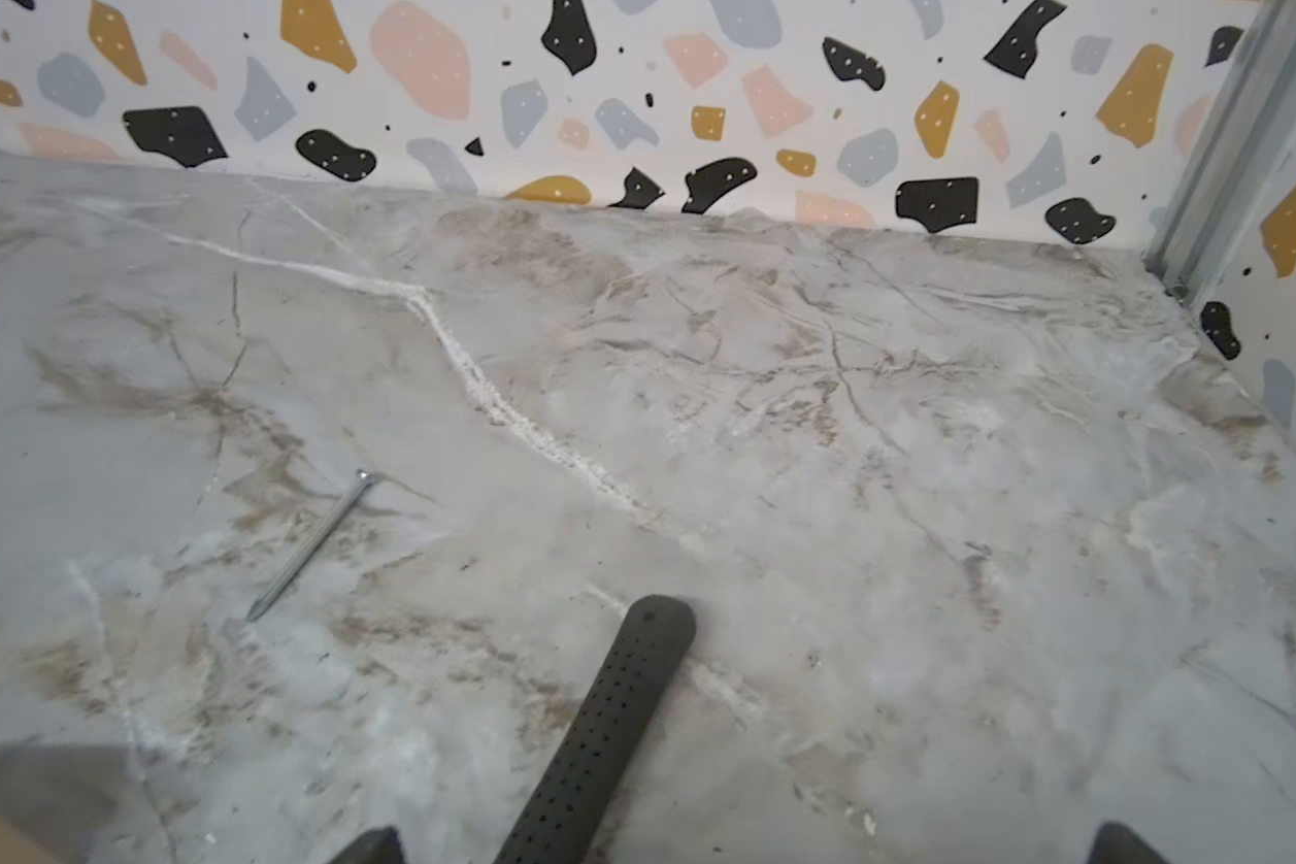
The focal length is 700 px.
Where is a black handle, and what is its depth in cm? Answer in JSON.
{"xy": [538, 861], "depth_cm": 15.4}
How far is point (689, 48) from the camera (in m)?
0.420
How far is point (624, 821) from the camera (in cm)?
17.7
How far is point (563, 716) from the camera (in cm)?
19.5
